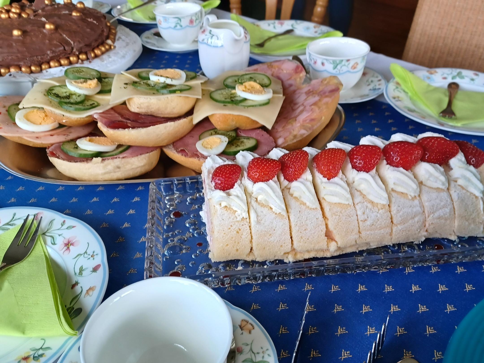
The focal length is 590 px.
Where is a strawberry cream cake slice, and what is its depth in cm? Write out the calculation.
Position in the image: (301, 204)
Edges: (288, 151), (313, 256)
Apparent size = sqrt((313 - 288)^2 + (256 - 151)^2) = 108 px
Physical size ≈ 9.0 cm
Distance from the camera = focal length * physical size / apparent size = 590 * 9.0 / 108 = 49.2 cm
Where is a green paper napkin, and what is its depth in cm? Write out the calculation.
Position in the image: (277, 41)
Edges: (230, 17), (342, 35)
Apparent size = sqrt((342 - 230)^2 + (35 - 17)^2) = 113 px
Physical size ≈ 15.2 cm
Distance from the camera = focal length * physical size / apparent size = 590 * 15.2 / 113 = 79.4 cm
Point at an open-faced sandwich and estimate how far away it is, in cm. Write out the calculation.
Position in the image: (150, 107)
Edges: (99, 128), (206, 79)
Apparent size = sqrt((206 - 99)^2 + (128 - 79)^2) = 118 px
Physical size ≈ 11.7 cm
Distance from the camera = focal length * physical size / apparent size = 590 * 11.7 / 118 = 58.5 cm
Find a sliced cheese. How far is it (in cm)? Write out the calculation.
Position in the image: (53, 105)
Edges: (24, 97), (121, 102)
Apparent size = sqrt((121 - 24)^2 + (102 - 97)^2) = 97 px
Physical size ≈ 9.7 cm
Distance from the camera = focal length * physical size / apparent size = 590 * 9.7 / 97 = 59.0 cm
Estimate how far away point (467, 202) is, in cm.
50.6
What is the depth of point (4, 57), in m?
0.672
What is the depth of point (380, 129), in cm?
65.6
